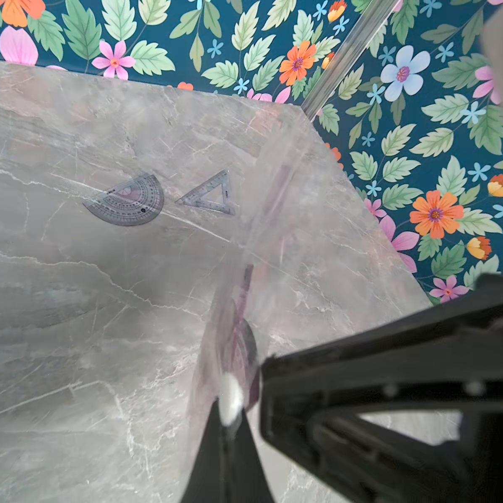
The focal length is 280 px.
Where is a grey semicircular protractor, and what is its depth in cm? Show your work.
Position in the image: (129, 205)
Endpoints: (98, 217), (162, 191)
Size in pixels = √((162 - 98)² + (217 - 191)²) = 69 px
True size ≈ 8.5 cm
Depth = focal length · true size / size in pixels = 280 · 8.5 / 69 = 34.5 cm
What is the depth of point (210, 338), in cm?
29.9
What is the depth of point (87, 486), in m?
0.204
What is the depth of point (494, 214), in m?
0.489
